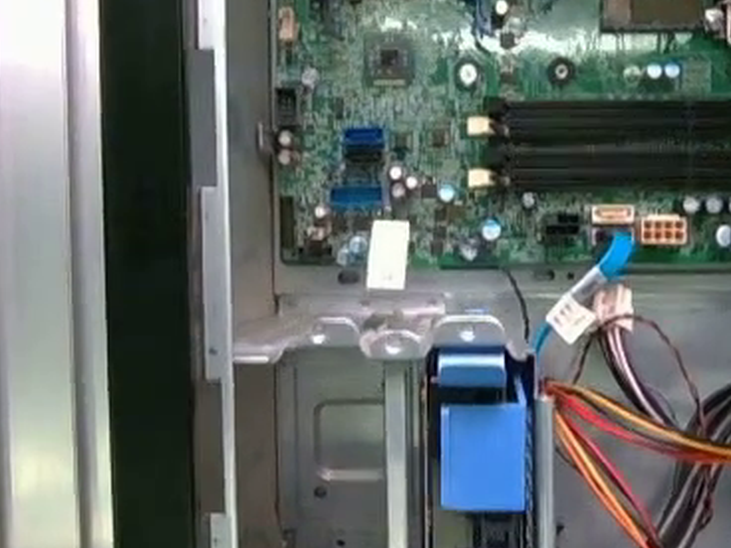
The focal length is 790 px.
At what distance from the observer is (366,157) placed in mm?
326

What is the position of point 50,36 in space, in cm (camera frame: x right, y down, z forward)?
(-13.9, -10.6, 36.3)

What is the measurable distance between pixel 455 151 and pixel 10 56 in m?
0.204

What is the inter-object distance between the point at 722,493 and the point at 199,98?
285mm

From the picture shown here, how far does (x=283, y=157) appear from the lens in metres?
0.326

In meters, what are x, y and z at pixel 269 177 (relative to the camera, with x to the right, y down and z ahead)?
(-0.040, -0.040, 0.335)

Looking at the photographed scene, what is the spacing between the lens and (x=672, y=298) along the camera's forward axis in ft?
1.084

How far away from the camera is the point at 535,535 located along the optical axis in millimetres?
201

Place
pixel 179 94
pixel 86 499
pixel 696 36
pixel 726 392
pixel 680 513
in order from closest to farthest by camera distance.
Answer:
pixel 179 94 < pixel 680 513 < pixel 726 392 < pixel 696 36 < pixel 86 499

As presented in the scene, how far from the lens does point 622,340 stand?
31.5 centimetres

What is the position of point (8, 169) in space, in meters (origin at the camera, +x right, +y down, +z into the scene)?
(-0.159, -0.047, 0.368)

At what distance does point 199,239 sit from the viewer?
0.186 metres

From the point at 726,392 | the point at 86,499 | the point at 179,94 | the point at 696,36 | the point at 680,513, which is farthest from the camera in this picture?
the point at 86,499

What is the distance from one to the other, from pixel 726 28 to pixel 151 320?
264 mm

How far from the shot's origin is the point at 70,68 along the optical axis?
0.363 meters

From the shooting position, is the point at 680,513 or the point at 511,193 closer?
the point at 680,513

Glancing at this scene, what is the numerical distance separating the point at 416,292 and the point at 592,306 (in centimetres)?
7.7

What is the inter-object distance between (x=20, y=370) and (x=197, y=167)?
230mm

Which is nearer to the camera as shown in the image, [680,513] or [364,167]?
[680,513]

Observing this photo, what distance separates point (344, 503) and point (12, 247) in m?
0.189

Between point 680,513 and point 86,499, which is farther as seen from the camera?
point 86,499

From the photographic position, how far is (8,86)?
36.6 centimetres

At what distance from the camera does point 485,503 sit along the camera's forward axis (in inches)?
7.55
